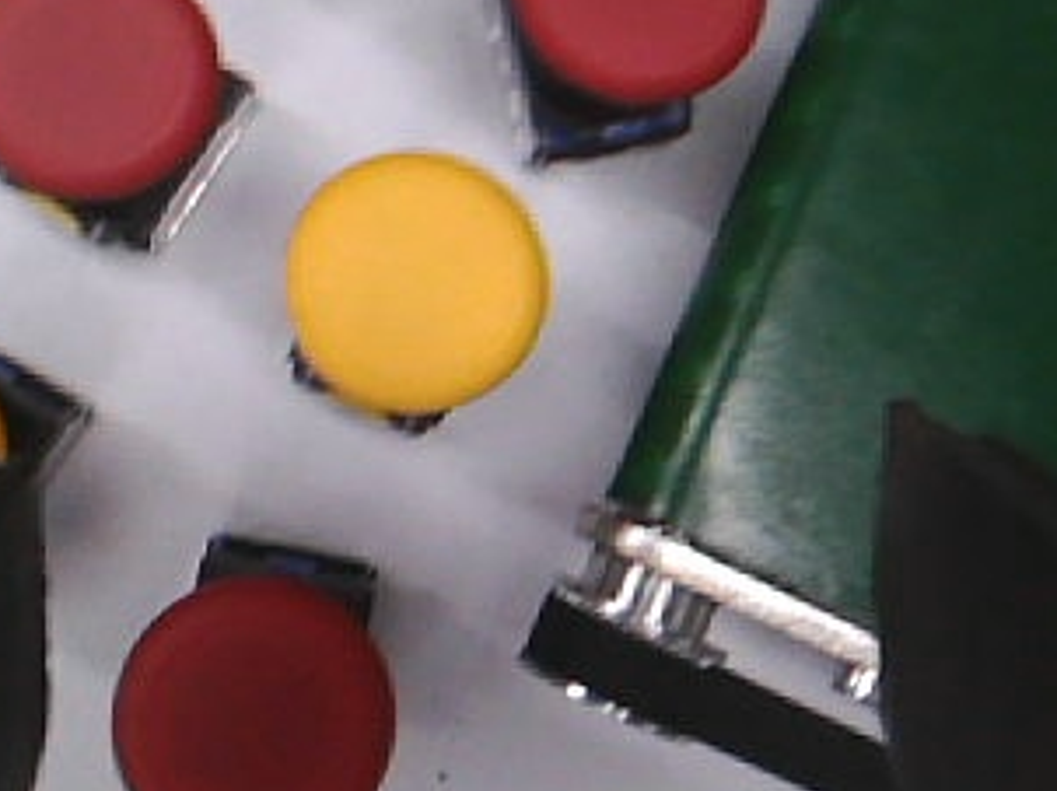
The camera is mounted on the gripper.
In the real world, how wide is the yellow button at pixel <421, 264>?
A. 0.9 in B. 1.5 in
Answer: B.
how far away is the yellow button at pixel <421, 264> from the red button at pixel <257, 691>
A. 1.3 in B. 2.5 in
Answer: B.
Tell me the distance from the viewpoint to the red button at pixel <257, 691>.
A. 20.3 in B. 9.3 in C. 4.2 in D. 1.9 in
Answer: B.
